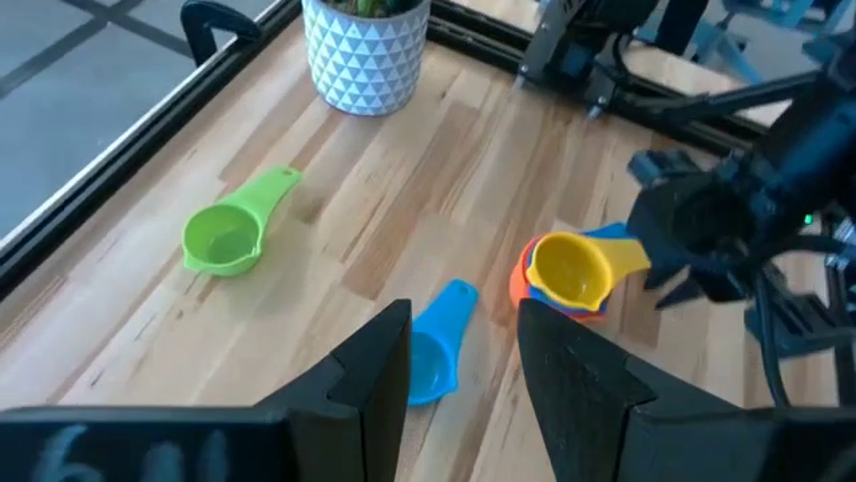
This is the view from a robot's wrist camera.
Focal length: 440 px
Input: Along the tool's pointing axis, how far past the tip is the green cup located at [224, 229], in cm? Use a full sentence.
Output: Moving straight along its axis, the tool tip reaches the level of the green cup located at [224, 229] after 28.8 cm.
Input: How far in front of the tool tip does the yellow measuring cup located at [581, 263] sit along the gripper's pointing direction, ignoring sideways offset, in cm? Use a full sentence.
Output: Along where the gripper points, the separation between its tips and the yellow measuring cup located at [581, 263] is 27.8 cm.
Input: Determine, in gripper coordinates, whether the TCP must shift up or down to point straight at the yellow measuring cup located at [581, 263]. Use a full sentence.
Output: For pointing at the yellow measuring cup located at [581, 263], the required vertical shift in the gripper frame is down.
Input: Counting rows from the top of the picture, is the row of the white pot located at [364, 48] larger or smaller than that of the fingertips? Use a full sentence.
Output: The row number is smaller for the white pot located at [364, 48].
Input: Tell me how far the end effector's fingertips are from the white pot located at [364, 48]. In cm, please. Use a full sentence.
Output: From the end effector fingertips to the white pot it is 39.2 cm.
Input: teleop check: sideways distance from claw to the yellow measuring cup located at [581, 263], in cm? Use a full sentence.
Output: The off-center distance of the yellow measuring cup located at [581, 263] from the gripper centerline is 12.9 cm right.
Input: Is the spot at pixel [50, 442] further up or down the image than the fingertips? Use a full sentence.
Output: In the image, the spot at pixel [50, 442] appears further down.
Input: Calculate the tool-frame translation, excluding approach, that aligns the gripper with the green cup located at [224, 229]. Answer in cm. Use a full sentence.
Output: The sideways and vertical offset from the gripper's axis to the green cup located at [224, 229] is 20.5 cm left and 6.9 cm down.
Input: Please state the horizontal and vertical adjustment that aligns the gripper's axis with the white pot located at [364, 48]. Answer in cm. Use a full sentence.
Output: The in-plane displacement from the gripper axis to the white pot located at [364, 48] amounts to 7.7 cm left and 9.2 cm up.
